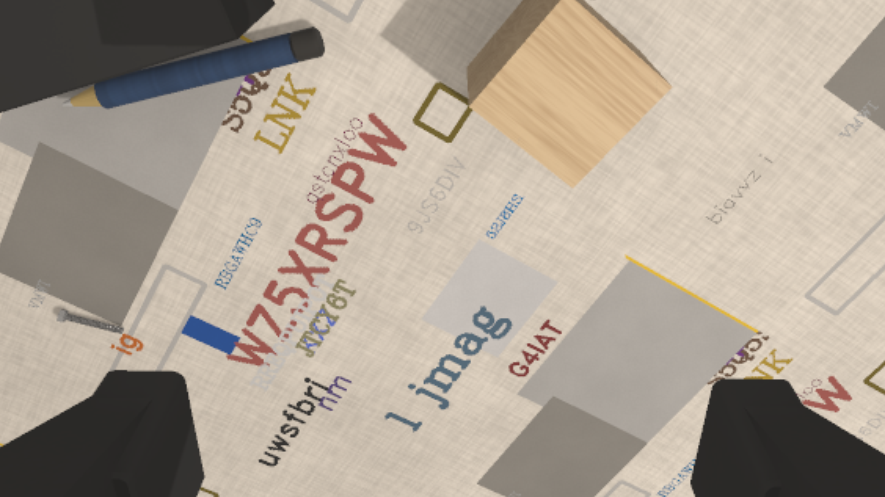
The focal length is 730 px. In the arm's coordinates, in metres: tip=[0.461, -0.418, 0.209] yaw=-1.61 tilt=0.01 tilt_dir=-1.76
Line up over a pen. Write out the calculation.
Pen: pixel (203, 69)
Where the gripper would land: (450, 81)
Error right in the picture ≈ -0.081 m
Error up in the picture ≈ 0.006 m
Picture right, in the arm's axes = (cos(yaw), sin(yaw)) = (cos(-1.61), sin(-1.61)) = (-0.039, -0.999)
Picture up, in the arm's axes = (-sin(yaw), cos(yaw)) = (0.999, -0.039)
Move = error right * picture right + error up * picture up = -0.081 * (-0.039, -0.999) + 0.006 * (0.999, -0.039) = (0.009, 0.081) m
Target = tip + move = (0.461, -0.418) + (0.009, 0.081) = (0.470, -0.337) m
Distance to move = sqrt(0.009^2 + 0.081^2) = 0.081 m
Lined up to begin with (within 0.02 m)? 0.081 >= 0.02, so no
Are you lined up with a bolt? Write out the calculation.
Bolt: pixel (87, 322)
Where the gripper would land: (450, 81)
Error right in the picture ≈ -0.144 m
Error up in the picture ≈ -0.101 m
Picture right, in the arm's axes = (cos(yaw), sin(yaw)) = (cos(-1.61), sin(-1.61)) = (-0.039, -0.999)
Picture up, in the arm's axes = (-sin(yaw), cos(yaw)) = (0.999, -0.039)
Move = error right * picture right + error up * picture up = -0.144 * (-0.039, -0.999) + (-0.101) * (0.999, -0.039) = (-0.095, 0.148) m
Target = tip + move = (0.461, -0.418) + (-0.095, 0.148) = (0.366, -0.270) m
Distance to move = sqrt((-0.095)^2 + 0.148^2) = 0.176 m
Lined up (within 0.02 m)? 0.176 >= 0.02, so no
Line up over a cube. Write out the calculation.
Cube: pixel (562, 80)
Where the gripper would land: (450, 81)
Error right in the picture ≈ 0.033 m
Error up in the picture ≈ 0.013 m
Picture right, in the arm's axes = (cos(yaw), sin(yaw)) = (cos(-1.61), sin(-1.61)) = (-0.039, -0.999)
Picture up, in the arm's axes = (-sin(yaw), cos(yaw)) = (0.999, -0.039)
Move = error right * picture right + error up * picture up = 0.033 * (-0.039, -0.999) + 0.013 * (0.999, -0.039) = (0.012, -0.033) m
Target = tip + move = (0.461, -0.418) + (0.012, -0.033) = (0.473, -0.451) m
Distance to move = sqrt(0.012^2 + (-0.033)^2) = 0.035 m
Lined up to begin with (within 0.02 m)? 0.035 >= 0.02, so no
